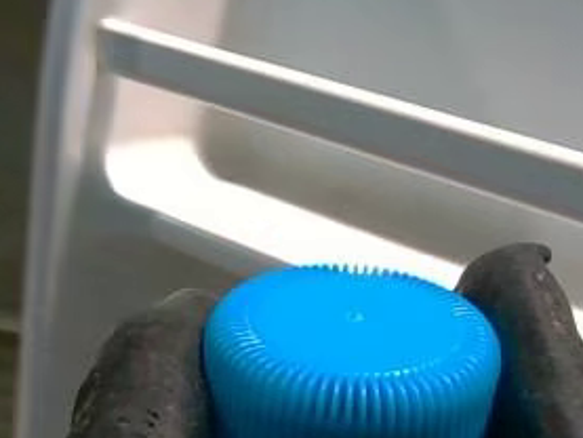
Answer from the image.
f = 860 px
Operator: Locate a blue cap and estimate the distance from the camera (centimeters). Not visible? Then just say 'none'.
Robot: <348, 384>, 7.1 centimetres
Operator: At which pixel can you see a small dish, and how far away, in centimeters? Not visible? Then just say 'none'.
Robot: none
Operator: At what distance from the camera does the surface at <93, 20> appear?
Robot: It's about 25.2 centimetres away.
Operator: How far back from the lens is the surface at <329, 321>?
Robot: About 8.1 centimetres.
